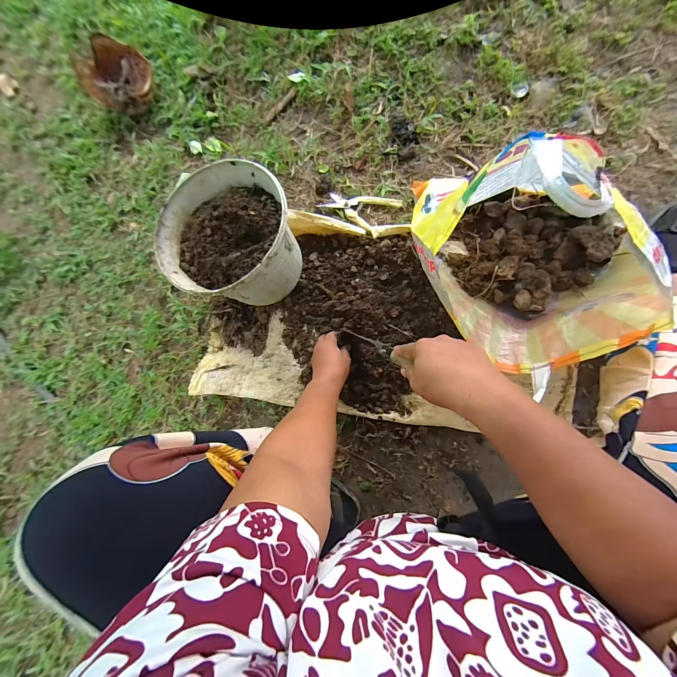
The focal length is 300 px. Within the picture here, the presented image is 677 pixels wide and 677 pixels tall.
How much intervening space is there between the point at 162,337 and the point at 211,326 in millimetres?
120

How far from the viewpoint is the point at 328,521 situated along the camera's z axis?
0.938 feet

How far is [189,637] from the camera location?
13.3 cm

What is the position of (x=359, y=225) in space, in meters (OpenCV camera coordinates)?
(0.044, -0.241, 0.630)

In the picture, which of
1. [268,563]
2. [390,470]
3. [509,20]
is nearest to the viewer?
[268,563]

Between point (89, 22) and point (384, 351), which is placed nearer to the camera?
point (384, 351)

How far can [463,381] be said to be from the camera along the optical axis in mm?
277

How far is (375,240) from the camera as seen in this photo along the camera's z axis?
621 millimetres

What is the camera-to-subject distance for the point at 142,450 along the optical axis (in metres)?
0.28

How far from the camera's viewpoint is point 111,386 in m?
0.66

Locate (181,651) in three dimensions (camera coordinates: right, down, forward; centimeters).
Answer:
(-6.7, 13.4, 12.7)

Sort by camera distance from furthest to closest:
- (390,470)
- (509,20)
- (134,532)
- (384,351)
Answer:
(509,20) > (390,470) > (384,351) > (134,532)

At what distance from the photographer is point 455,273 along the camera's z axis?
56.0cm

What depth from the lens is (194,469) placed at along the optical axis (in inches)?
10.99

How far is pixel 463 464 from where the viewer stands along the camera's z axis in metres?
0.56

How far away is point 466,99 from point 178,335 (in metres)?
0.83

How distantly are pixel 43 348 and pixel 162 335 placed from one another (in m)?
0.29

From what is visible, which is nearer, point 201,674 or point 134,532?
point 201,674

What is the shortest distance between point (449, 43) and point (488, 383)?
0.81m

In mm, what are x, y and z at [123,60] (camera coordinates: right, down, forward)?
(-519, -670, 715)

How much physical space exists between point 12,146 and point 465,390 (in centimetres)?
124.8

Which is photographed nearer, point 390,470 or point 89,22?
point 390,470

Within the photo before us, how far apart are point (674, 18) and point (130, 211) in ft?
4.14
